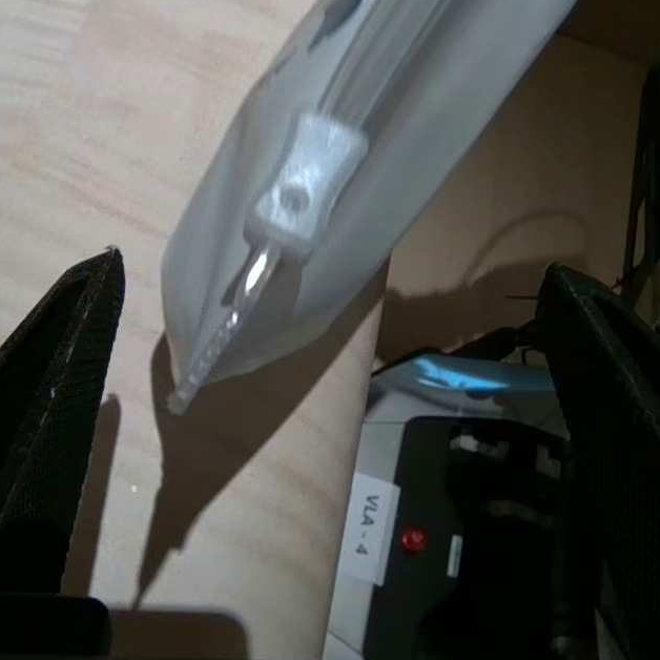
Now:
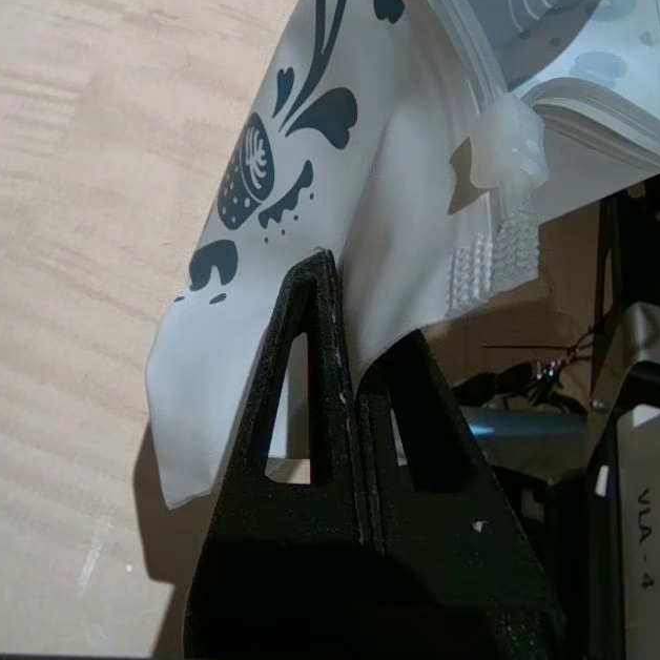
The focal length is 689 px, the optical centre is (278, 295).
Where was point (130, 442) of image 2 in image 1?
[141, 360]
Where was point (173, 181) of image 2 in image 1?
[190, 94]
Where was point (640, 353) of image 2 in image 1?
out of view
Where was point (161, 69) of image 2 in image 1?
out of view
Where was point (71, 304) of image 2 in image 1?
[80, 217]
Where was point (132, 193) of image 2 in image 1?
[146, 106]
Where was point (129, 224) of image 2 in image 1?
[142, 137]
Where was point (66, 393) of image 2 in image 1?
hidden
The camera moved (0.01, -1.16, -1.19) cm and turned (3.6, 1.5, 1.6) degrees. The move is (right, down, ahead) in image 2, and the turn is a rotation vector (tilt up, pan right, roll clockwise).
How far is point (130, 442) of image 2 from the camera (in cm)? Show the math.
Match in image 1: (141, 360)
Lens distortion: small
With the camera's turn undone = (141, 360) rotated by (-3.6, -1.5, -1.6) degrees = (123, 409)
Shift in y = 409 - 442 = -33 px
Pixels from centre = 409 - 295 = 114 px
Depth = (focal length × move down - pixels from centre × move ahead) / shift = (689 × (-1.16) - 114 × (-1.19)) / (-33) = (-799.24 - (-135.66)) / (-33) = -663.58 / (-33) = 20.1 cm
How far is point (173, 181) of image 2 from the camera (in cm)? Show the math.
Match in image 1: (190, 94)
Lens distortion: small
With the camera's turn undone = (190, 94) rotated by (-3.6, -1.5, -1.6) degrees = (168, 142)
Shift in y = 142 - 181 = -39 px
Pixels from centre = 142 - 295 = -153 px
Depth = (focal length × move down - pixels from centre × move ahead) / shift = (689 × (-1.16) - (-153) × (-1.19)) / (-39) = (-799.24 - 182.07) / (-39) = -981.31 / (-39) = 25.2 cm
